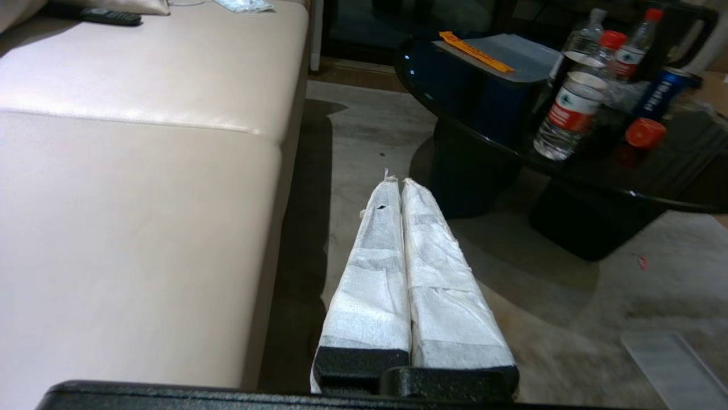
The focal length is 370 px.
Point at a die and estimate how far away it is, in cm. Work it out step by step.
Position in the image: (645, 132)
Edge pixels: (633, 122), (656, 144)
Apparent span = √((656 - 633)² + (144 - 122)²) = 32 px
True span ≈ 6.4 cm
Depth = focal length × true span / apparent span = 370 × 6.4 / 32 = 74.0 cm
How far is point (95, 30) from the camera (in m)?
0.783
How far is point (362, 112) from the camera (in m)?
1.650
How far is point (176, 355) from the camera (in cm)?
30.3
